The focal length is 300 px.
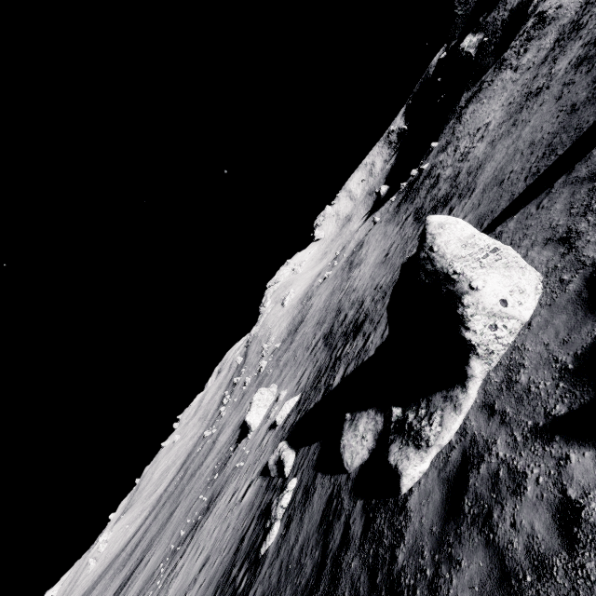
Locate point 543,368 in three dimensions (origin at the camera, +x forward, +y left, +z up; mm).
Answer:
(5320, -4381, -1255)

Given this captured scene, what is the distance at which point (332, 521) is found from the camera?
349 inches

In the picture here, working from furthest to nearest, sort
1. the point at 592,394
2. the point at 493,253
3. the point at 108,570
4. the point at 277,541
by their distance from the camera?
the point at 108,570
the point at 277,541
the point at 493,253
the point at 592,394

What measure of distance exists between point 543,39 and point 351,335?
38103 mm

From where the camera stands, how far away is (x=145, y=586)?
1083 inches

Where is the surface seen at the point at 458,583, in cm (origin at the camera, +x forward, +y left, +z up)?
(438, -236, -419)

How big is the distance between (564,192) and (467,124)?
38.9m

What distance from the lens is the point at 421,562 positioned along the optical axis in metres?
5.19

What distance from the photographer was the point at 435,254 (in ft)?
25.9

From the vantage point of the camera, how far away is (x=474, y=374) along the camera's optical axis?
21.7 ft

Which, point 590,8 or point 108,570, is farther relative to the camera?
point 108,570

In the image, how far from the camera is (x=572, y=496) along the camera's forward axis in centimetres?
375

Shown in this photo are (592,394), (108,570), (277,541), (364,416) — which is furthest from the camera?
(108,570)

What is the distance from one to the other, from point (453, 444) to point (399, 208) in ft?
159

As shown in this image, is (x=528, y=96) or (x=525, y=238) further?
(x=528, y=96)

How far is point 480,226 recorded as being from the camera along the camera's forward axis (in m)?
13.0

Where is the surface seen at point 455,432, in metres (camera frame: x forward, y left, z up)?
(6.35, -3.36, -2.87)

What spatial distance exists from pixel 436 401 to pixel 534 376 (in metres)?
2.44

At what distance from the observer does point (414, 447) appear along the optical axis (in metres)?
7.05

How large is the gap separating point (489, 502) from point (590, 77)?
1761cm

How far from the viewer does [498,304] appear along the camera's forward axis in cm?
653

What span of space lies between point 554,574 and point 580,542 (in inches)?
18.9
